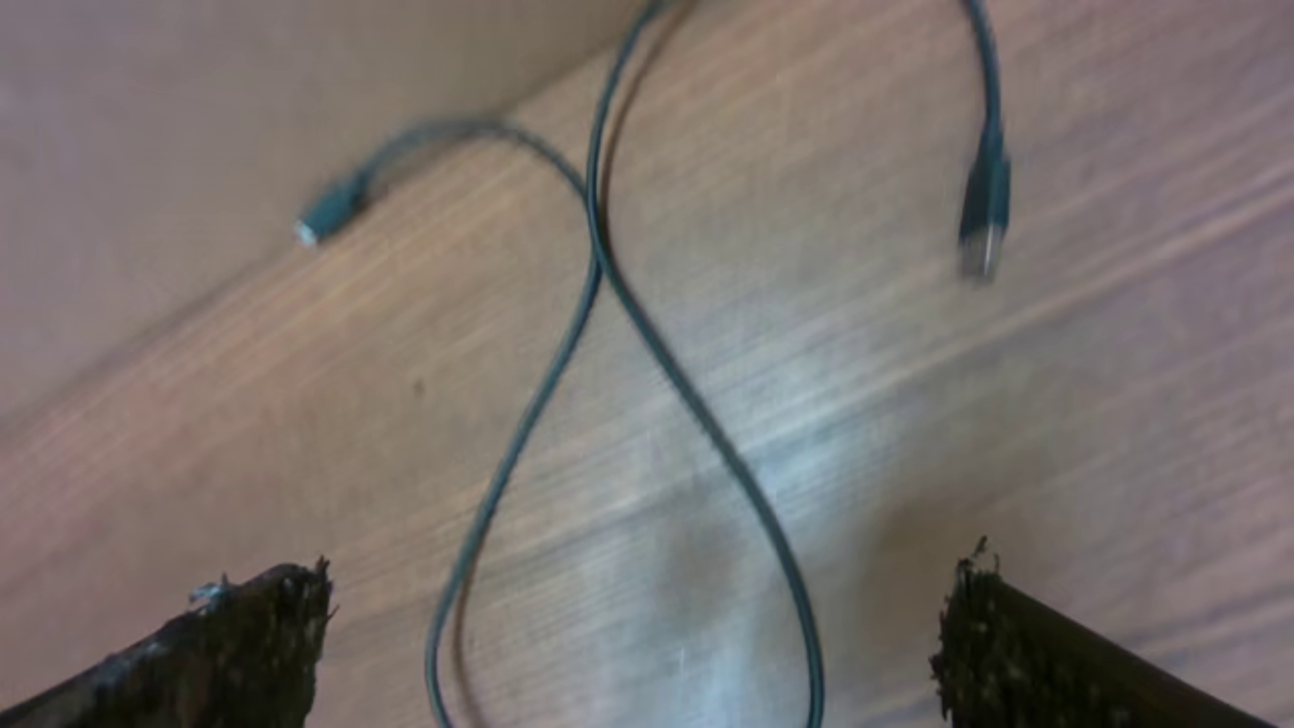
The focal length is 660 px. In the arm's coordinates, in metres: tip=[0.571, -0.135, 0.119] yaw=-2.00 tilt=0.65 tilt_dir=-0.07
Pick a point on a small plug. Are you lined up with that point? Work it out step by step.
Small plug: at (985, 209)
Where the gripper would land if lowered straight down: (742, 533)
Error right in the image ≈ 0.079 m
Error up in the image ≈ 0.101 m
Image right, in the arm's axes = (cos(yaw), sin(yaw)) = (cos(-2.00), sin(-2.00)) = (-0.416, -0.909)
Image up, in the arm's axes = (-sin(yaw), cos(yaw)) = (0.909, -0.416)
Move = error right × image right + error up × image up = 0.079 × (-0.416, -0.909) + 0.101 × (0.909, -0.416) = (0.059, -0.114) m
Goal = tip + move = (0.571, -0.135) + (0.059, -0.114) = (0.630, -0.249) m
Length of the move = √(0.059² + (-0.114)²) = 0.128 m
Lined up (within 0.02 m)? 0.128 ≥ 0.02, so no
